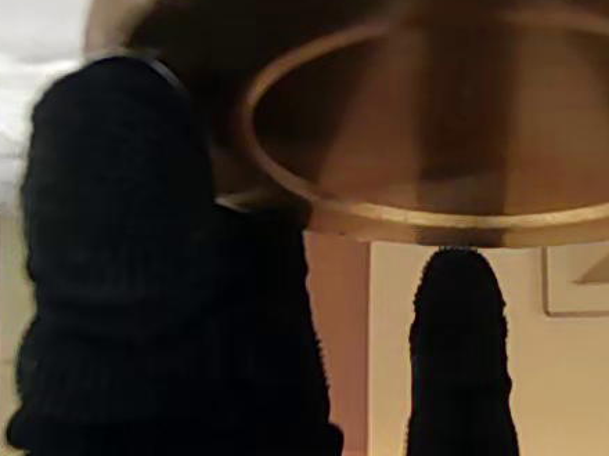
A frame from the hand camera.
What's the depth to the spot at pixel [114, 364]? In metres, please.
Approx. 0.082 metres.
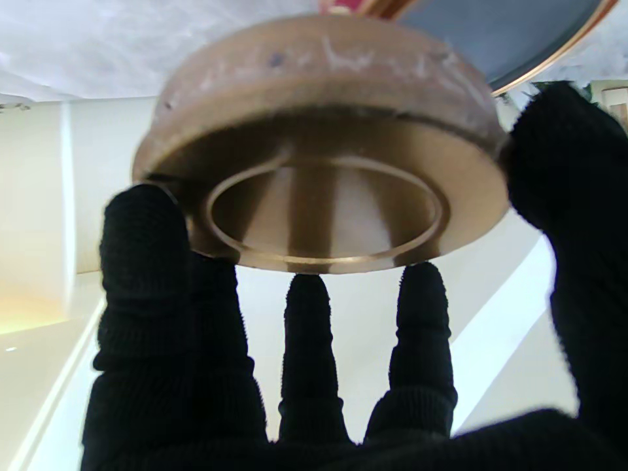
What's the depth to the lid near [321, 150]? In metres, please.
Approx. 0.067 metres.
